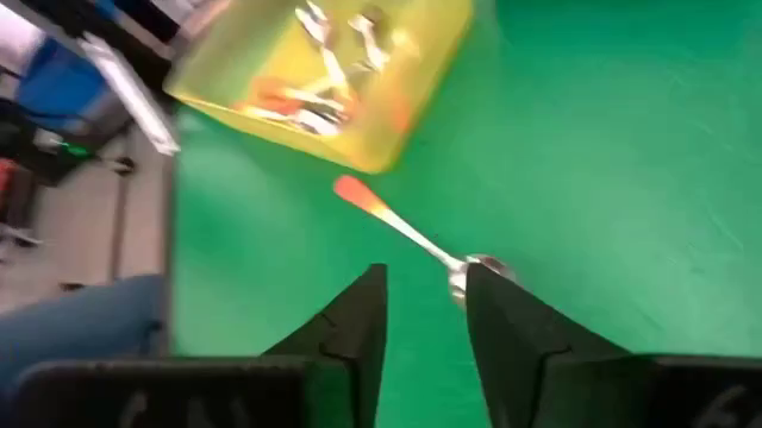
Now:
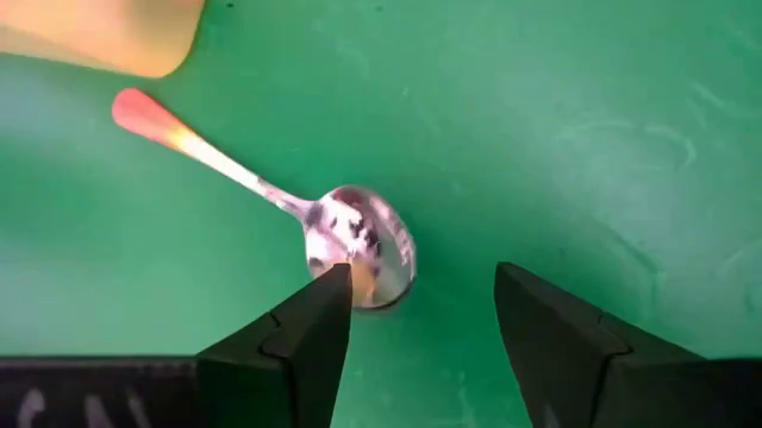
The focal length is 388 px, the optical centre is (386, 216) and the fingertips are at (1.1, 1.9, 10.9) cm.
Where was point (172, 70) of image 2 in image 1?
[381, 171]
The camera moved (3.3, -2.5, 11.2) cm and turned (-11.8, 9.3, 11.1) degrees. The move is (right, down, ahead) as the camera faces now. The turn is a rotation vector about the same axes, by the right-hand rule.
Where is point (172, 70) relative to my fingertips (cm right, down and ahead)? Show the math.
In image 1: (381, 171)
Lens distortion: small
Without the rotation = (381, 171) rotated by (11.8, -9.3, -11.1) degrees = (298, 94)
Shift in x = 298 - 172 = 126 px
Pixels from centre = 298 - 386 = -88 px
Depth = (focal length * move right - pixels from centre * move ahead) / shift = (388 * 3.3 - (-88) * 11.2) / 126 = (1280.4 - (-985.6)) / 126 = 2266 / 126 = 18.0 cm
Right of the camera ≈ -10.1 cm
Down from the camera ≈ -6.9 cm
From the fingertips = (right, down, depth) - fingertips = (-10.1, -6.9, 18.0) - (1.1, 1.9, 10.9) = (-11.2, -8.8, 7.1) cm
Would the fingertips close on that exact spot? no
